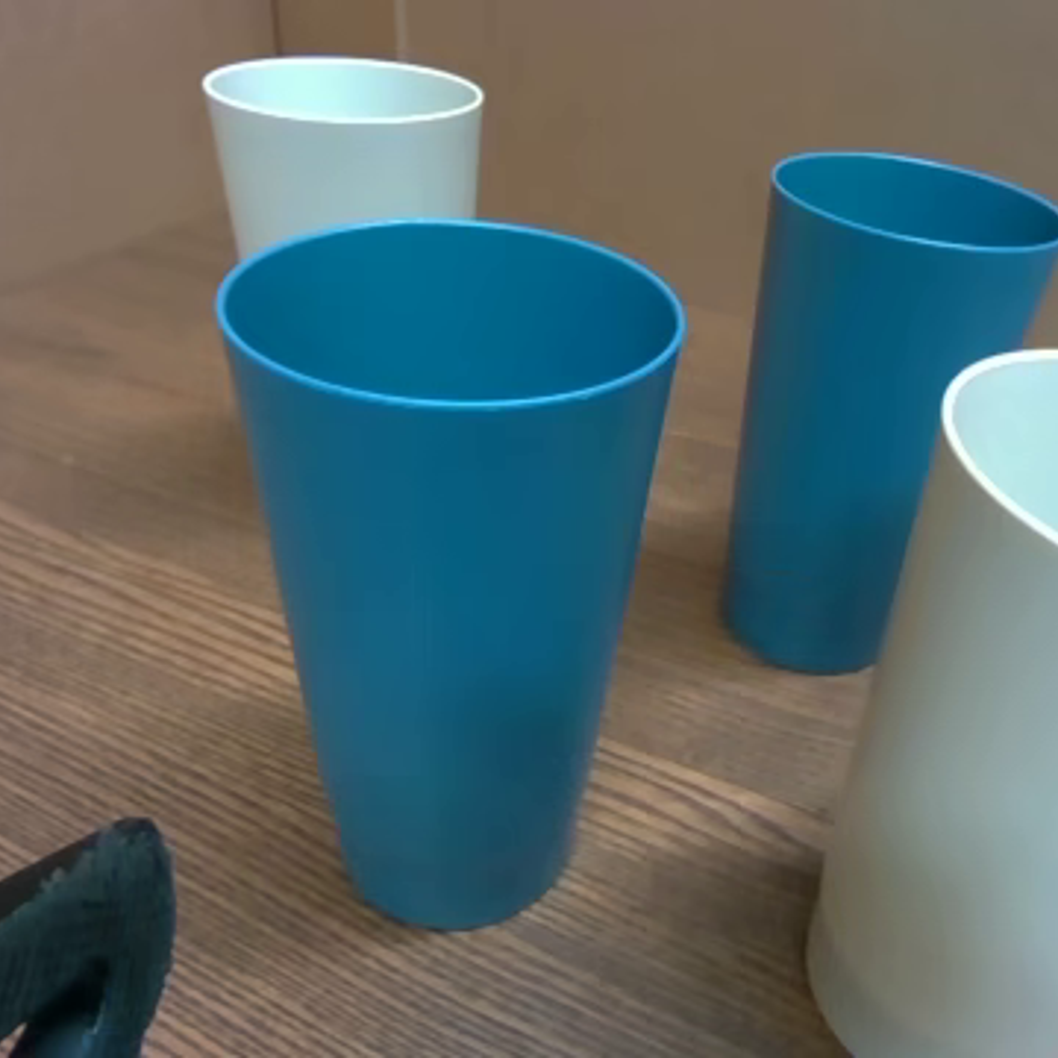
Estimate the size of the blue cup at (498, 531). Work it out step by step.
Real size ≈ 16.4 cm
Edges: (429, 220), (569, 845)
Size in pixels = √((569 − 429)² + (845 − 220)²) = 640 px
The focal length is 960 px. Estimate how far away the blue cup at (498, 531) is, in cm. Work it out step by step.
Distance from the camera = focal length × real size / size in pixels = 960 × 16.4 / 640 = 24.6 cm
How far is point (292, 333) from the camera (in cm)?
20.9
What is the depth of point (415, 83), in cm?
34.9
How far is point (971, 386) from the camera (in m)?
0.184
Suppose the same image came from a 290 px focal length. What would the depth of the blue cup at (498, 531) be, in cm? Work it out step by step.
Distance from the camera = focal length × real size / size in pixels = 290 × 16.4 / 640 = 7.4 cm
